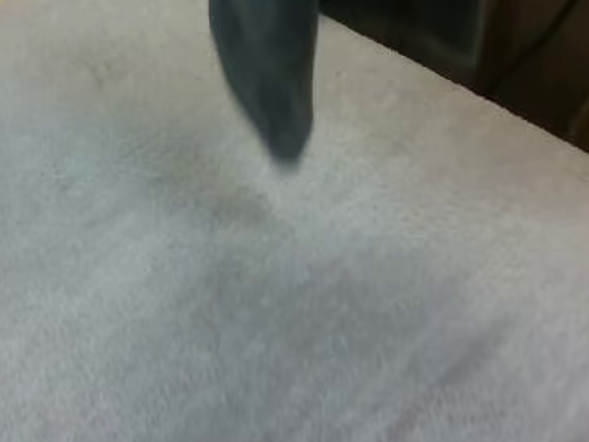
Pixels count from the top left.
Estimate the distance from the camera to the point at [8, 315]. Give it in centimetres.
50.3 cm.

Estimate the distance from the camera to the point at [567, 348]. Give it in centimetres.
52.2 cm.

Estimate the distance from the camera to the point at [538, 280]. Give it in centimetres.
55.5 cm.

Estimate the distance from the camera to the point at [310, 236]. Give it in centimetres.
56.3 cm.

